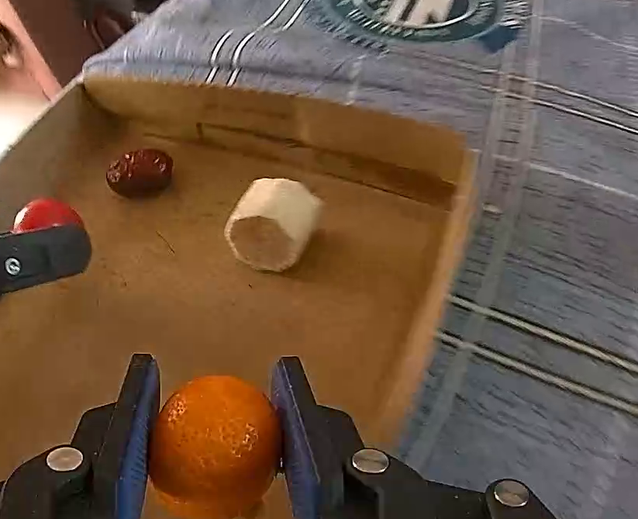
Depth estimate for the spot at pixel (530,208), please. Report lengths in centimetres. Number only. 19.1
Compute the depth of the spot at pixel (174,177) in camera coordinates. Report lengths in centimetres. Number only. 21.8
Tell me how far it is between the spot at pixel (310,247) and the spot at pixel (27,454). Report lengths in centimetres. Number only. 14.1
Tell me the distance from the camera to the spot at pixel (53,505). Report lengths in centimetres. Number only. 6.1
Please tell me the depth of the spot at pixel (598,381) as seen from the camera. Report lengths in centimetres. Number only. 15.2
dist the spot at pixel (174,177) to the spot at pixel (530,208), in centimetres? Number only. 16.4
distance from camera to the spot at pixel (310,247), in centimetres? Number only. 19.0
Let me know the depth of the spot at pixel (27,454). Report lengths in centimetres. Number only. 15.1
